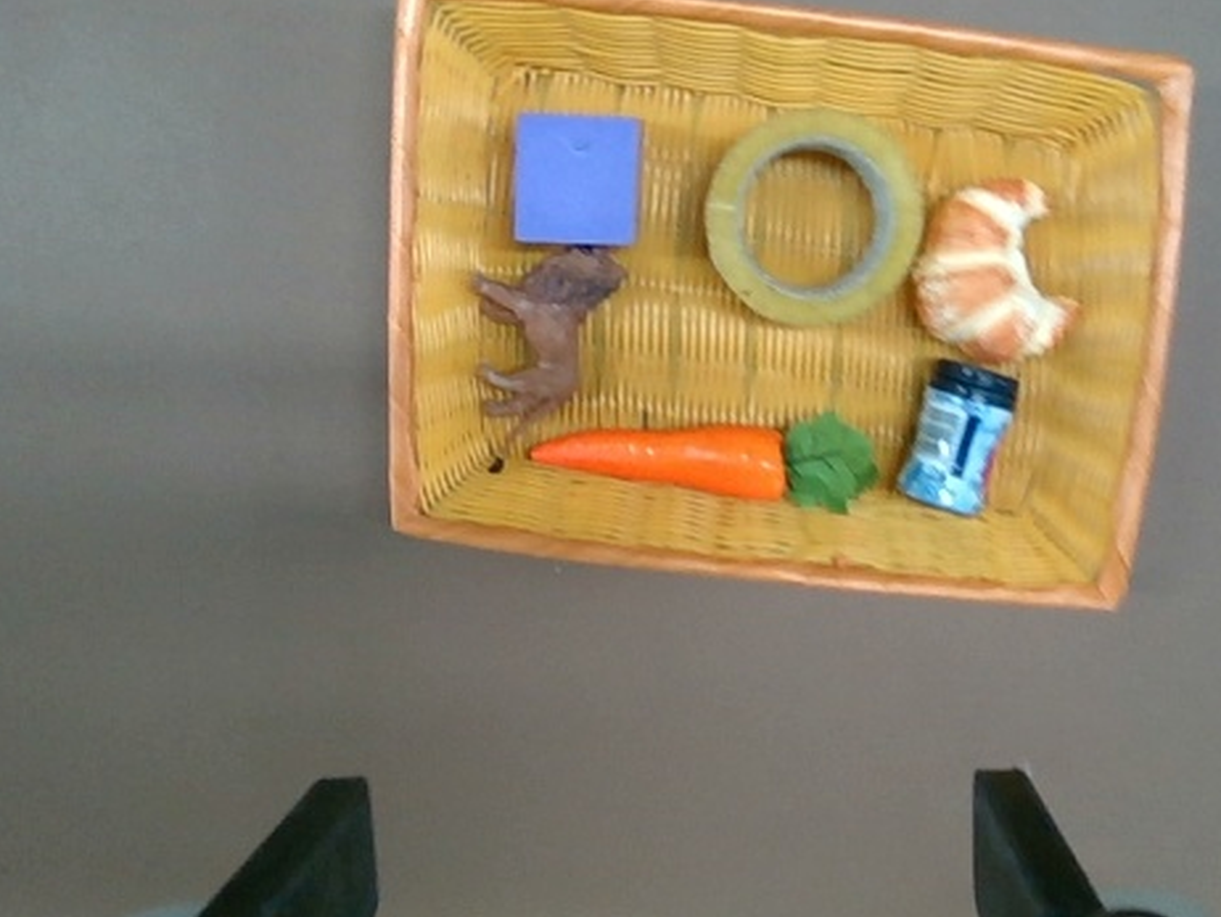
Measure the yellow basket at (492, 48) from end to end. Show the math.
Physical span ≈ 39.4 cm
Edge pixels: (392, 251), (1167, 338)
Span in the image = √((1167 - 392)² + (338 - 251)²) = 780 px
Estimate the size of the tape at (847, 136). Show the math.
Physical span ≈ 11.3 cm
Edge pixels: (706, 218), (923, 218)
Span in the image = 923 - 706 = 217 px
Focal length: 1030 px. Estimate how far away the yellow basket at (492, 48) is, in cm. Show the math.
Depth = focal length · physical span / span in the image = 1030 · 39.4 / 780 = 52.0 cm
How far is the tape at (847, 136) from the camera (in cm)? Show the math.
Depth = focal length · physical span / span in the image = 1030 · 11.3 / 217 = 53.6 cm
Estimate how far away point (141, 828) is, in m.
0.604
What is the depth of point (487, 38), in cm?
51.4
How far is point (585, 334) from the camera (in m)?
0.574
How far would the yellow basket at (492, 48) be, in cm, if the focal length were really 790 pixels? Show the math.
Depth = focal length · physical span / span in the image = 790 · 39.4 / 780 = 39.9 cm
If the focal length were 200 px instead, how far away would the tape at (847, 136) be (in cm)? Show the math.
Depth = focal length · physical span / span in the image = 200 · 11.3 / 217 = 10.4 cm
